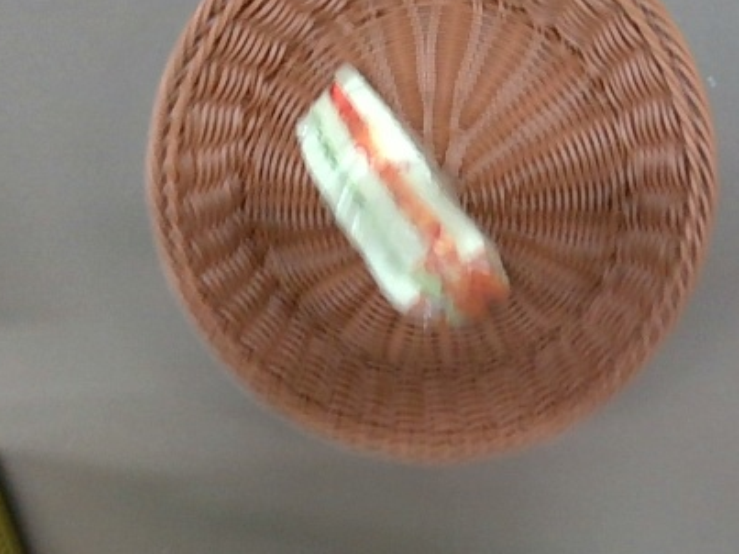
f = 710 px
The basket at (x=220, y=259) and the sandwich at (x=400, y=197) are 137 mm apart.
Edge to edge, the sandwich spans 52 mm.
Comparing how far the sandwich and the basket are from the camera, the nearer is the sandwich.
